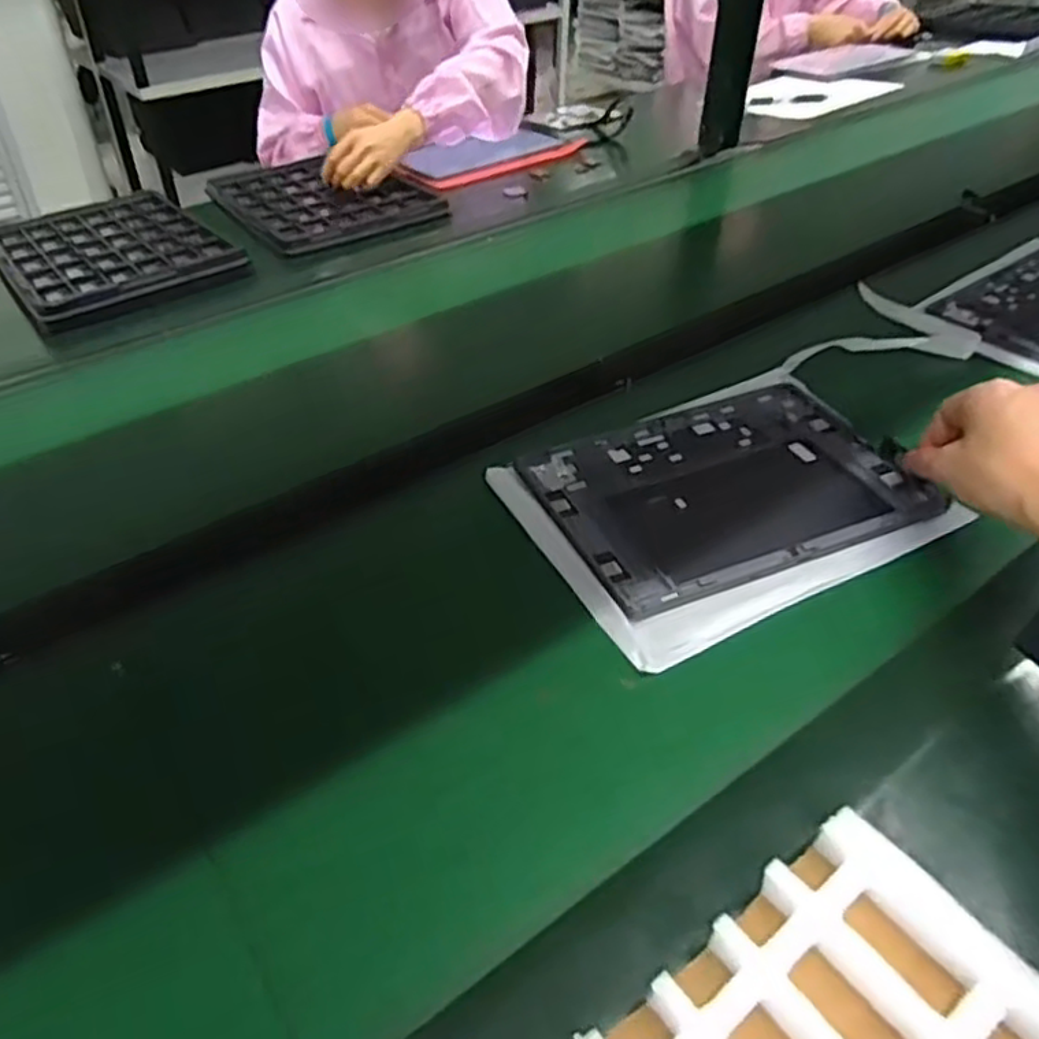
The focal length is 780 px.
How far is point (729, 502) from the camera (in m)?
0.55
